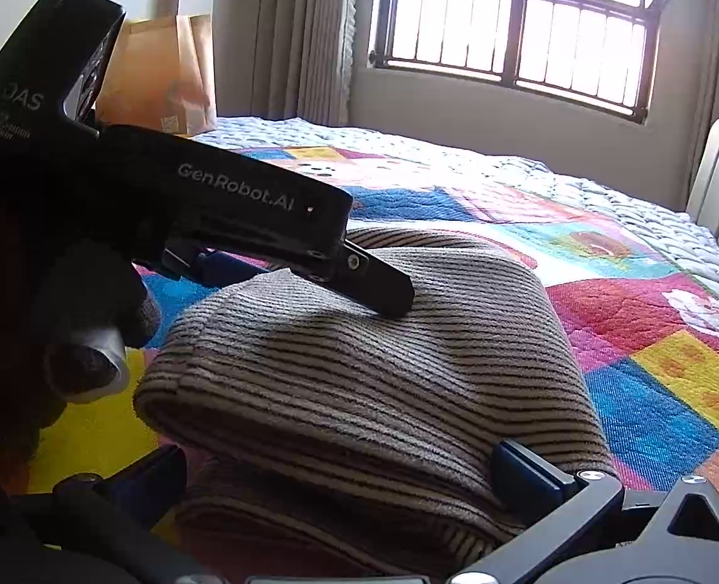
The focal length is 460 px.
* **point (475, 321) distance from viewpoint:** 155 mm
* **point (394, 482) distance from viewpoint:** 113 mm
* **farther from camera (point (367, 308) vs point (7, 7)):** point (7, 7)
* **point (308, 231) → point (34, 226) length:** 96 mm
